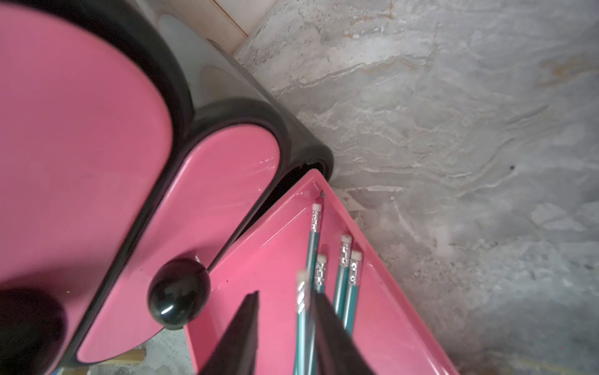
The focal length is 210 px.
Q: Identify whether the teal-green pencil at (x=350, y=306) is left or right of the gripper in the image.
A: My answer: right.
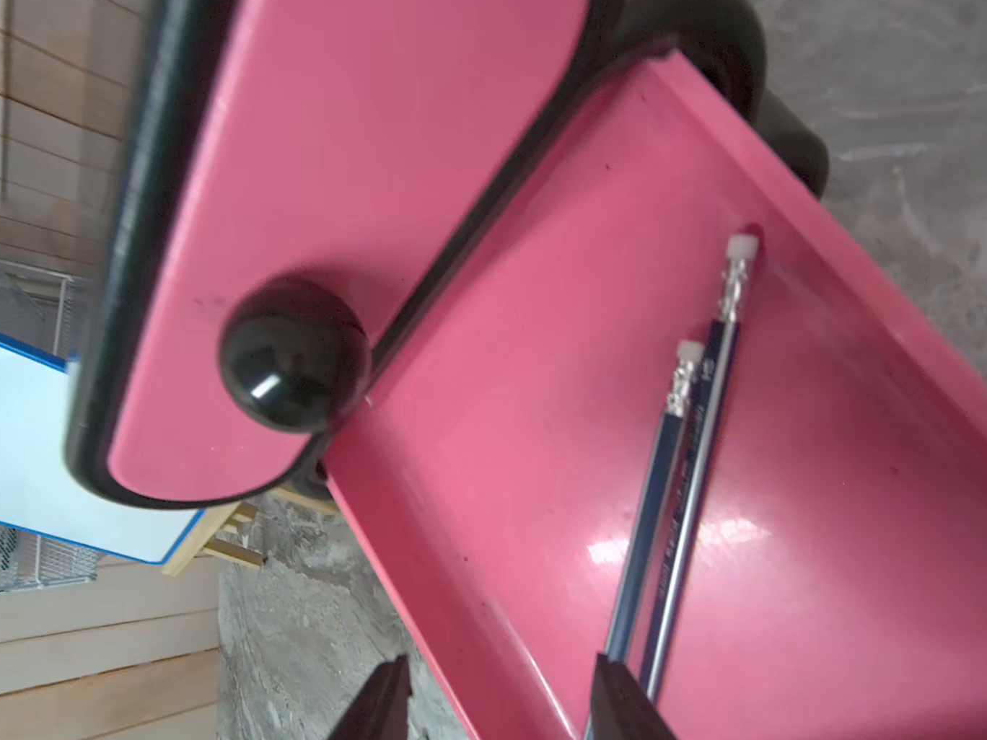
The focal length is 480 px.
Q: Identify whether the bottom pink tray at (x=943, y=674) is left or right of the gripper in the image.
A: My answer: right.
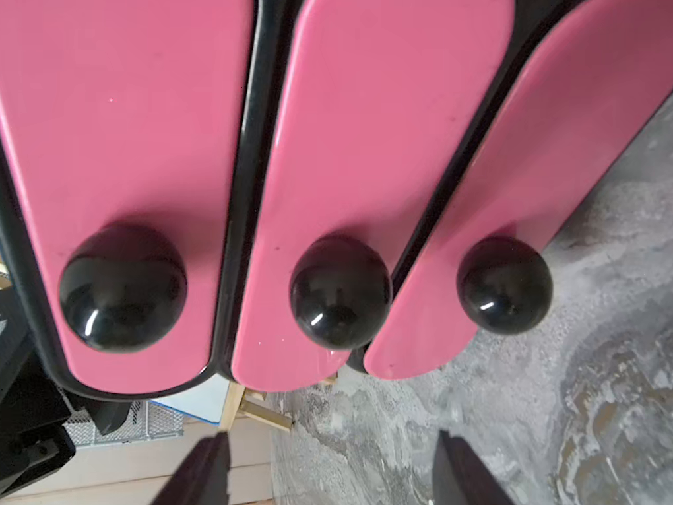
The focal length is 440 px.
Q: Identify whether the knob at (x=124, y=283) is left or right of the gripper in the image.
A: My answer: left.
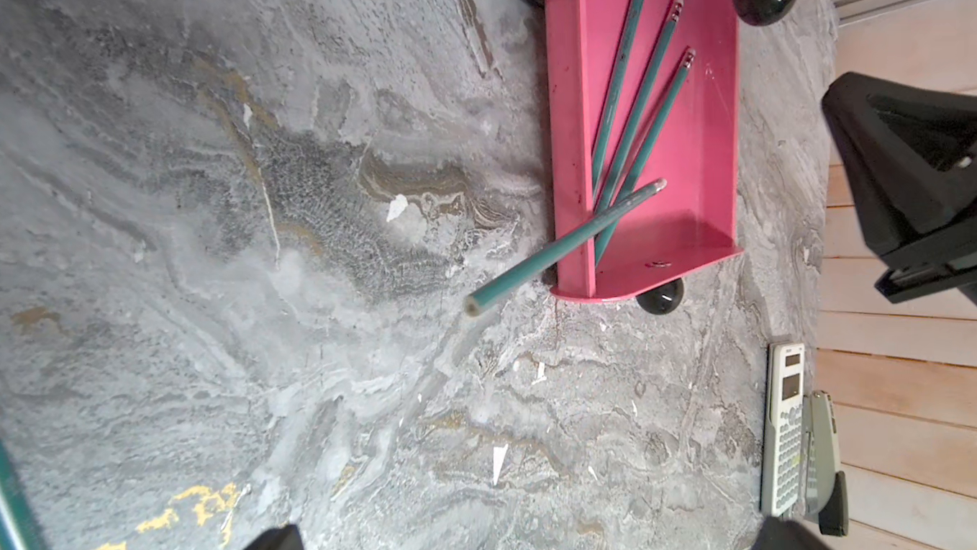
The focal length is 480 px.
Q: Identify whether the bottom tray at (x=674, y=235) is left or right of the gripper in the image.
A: My answer: right.
